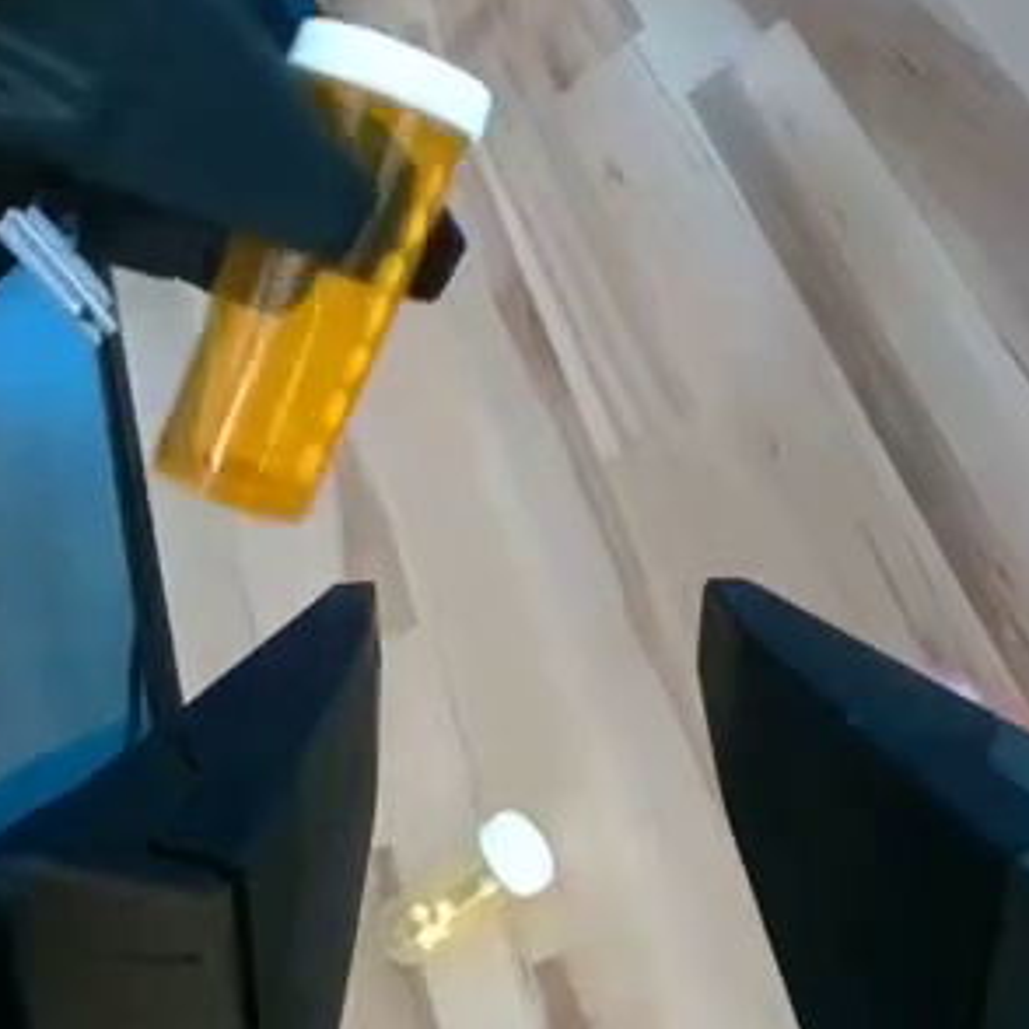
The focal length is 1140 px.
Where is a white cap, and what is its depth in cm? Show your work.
Pixel: (516, 852)
Endpoints: (495, 820), (541, 890)
Apparent span = sqrt((541 - 495)^2 + (890 - 820)^2) = 84 px
Real span: about 2.7 cm
Depth = focal length * real span / apparent span = 1140 * 2.7 / 84 = 36.6 cm
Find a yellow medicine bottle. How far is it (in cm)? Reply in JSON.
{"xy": [292, 393], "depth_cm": 16.5}
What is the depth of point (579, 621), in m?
0.392
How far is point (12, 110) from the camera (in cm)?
15.7
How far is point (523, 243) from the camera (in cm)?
45.3
